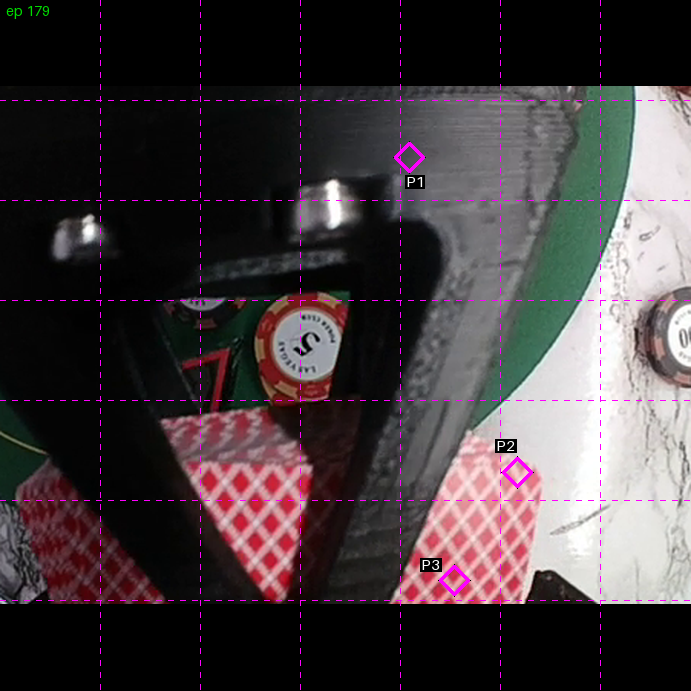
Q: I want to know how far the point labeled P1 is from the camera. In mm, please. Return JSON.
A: {"estimate_mm": 44}
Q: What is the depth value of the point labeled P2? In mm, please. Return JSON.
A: {"estimate_mm": 67}
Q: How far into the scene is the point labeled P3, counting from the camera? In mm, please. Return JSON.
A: {"estimate_mm": 68}
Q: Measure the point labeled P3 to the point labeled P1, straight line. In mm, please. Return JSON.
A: {"estimate_mm": 56}
